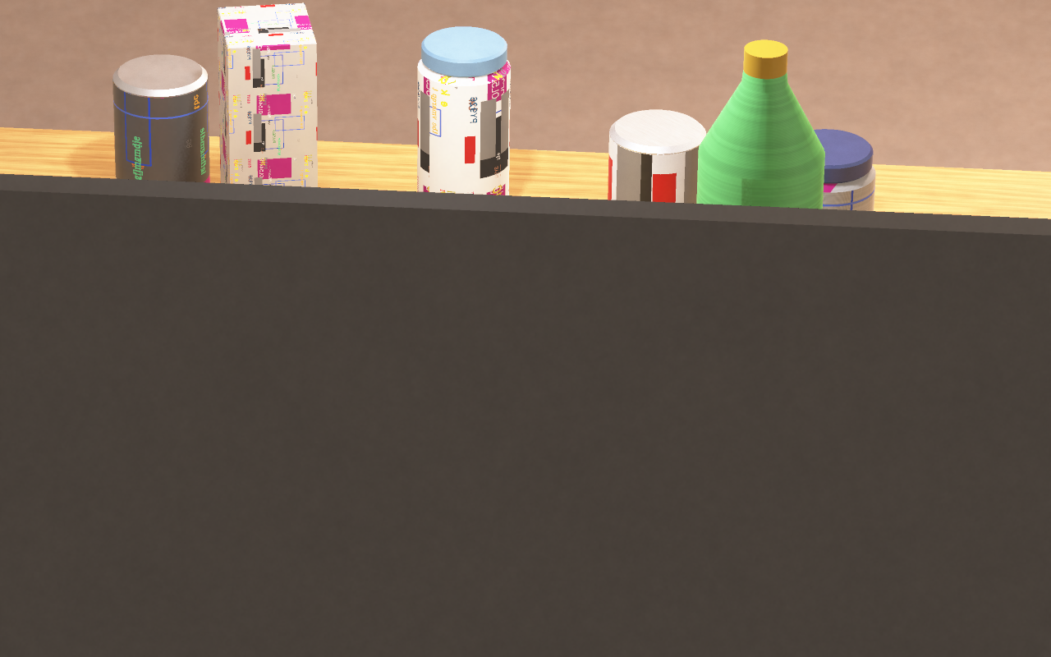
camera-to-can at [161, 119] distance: 3.6m.
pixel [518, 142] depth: 5.5m.
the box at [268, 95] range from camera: 3.5m.
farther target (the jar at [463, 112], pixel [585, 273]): The jar at [463, 112].
